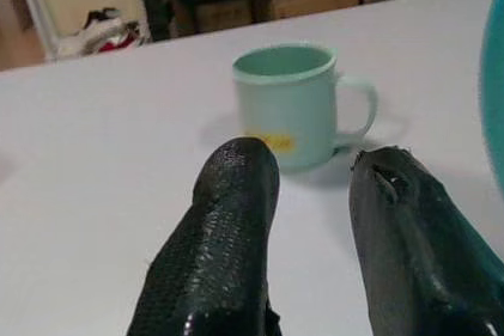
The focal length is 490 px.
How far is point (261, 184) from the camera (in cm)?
8.4
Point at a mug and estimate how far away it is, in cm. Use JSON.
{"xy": [291, 107], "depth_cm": 35.6}
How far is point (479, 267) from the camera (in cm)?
6.4
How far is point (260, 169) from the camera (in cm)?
8.8
